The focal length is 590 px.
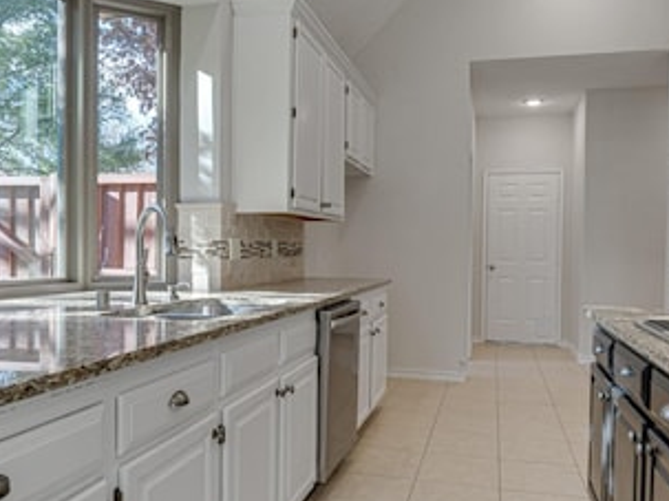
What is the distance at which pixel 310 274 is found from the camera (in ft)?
14.7

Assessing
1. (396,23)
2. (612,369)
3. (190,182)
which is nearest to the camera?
(612,369)

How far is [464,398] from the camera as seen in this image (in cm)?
435

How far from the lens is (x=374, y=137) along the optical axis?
4946mm

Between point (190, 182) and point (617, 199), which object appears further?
point (617, 199)

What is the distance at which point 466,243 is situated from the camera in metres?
4.84

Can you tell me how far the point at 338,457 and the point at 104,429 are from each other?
1.72m

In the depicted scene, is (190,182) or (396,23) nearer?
(190,182)

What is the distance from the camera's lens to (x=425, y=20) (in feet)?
15.9

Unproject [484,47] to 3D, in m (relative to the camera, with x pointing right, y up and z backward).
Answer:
(1.21, 1.62, -4.72)

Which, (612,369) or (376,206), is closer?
(612,369)

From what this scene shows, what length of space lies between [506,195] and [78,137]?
5368mm

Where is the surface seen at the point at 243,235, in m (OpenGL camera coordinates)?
(-0.49, 0.08, -3.23)

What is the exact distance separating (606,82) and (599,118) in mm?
573

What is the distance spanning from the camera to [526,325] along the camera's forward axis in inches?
269

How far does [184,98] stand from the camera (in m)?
3.02

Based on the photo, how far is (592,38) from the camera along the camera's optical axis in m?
4.46

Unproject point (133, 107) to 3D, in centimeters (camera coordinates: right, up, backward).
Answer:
(-95, 68, -285)

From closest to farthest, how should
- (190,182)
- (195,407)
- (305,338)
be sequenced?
(195,407), (305,338), (190,182)

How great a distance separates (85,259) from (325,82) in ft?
5.89

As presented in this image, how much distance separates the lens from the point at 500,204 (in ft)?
22.8

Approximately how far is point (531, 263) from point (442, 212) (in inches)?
98.2

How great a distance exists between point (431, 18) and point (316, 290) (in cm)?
290
